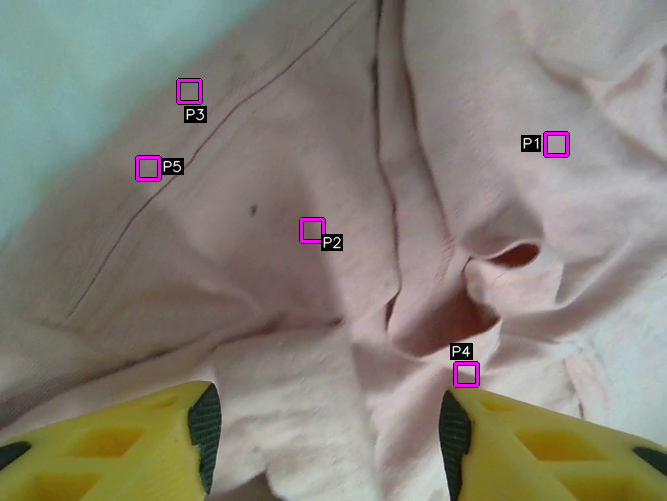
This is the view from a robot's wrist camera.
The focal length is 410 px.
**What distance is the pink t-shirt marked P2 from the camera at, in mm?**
125 millimeters

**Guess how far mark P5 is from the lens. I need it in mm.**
95 millimeters

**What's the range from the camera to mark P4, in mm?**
178 millimeters

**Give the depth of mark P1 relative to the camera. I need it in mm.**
144 millimeters

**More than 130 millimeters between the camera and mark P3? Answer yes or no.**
no

